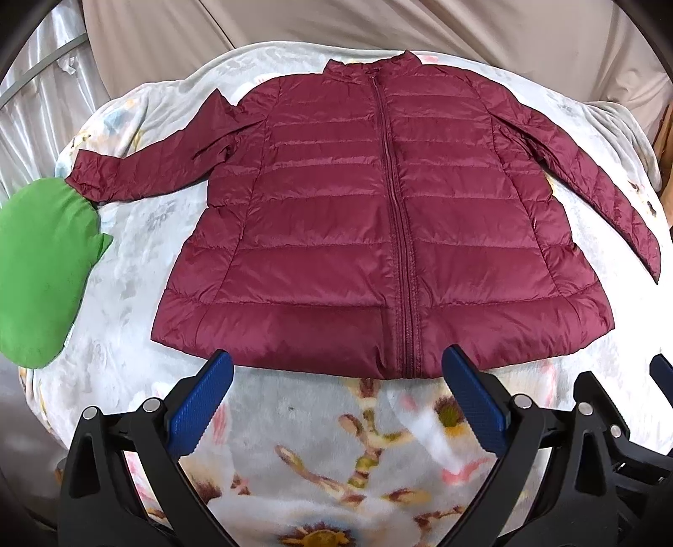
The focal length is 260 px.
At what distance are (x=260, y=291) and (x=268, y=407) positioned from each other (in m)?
0.109

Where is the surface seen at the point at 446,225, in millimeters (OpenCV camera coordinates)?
(133, -61, 289)

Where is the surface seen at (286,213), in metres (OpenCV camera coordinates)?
(-0.055, -0.068, 0.274)

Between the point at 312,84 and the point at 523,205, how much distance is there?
491 mm

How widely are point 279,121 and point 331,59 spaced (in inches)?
12.45

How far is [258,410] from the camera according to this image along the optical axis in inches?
8.27

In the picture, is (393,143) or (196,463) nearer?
(196,463)

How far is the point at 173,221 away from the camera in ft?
1.068

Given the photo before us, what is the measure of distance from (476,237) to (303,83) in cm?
49.2

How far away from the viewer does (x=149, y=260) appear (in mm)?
299

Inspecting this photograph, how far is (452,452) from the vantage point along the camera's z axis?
172 millimetres

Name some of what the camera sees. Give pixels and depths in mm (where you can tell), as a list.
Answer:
- maroon puffer jacket [379, 219]: 289 mm
- floral fleece blanket [337, 455]: 186 mm
- green cloth [38, 269]

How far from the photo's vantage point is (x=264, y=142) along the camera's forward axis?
1.162ft

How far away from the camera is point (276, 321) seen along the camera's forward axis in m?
0.214

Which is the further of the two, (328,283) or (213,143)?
(213,143)

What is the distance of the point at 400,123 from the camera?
373 millimetres

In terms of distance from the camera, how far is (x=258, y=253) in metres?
0.253
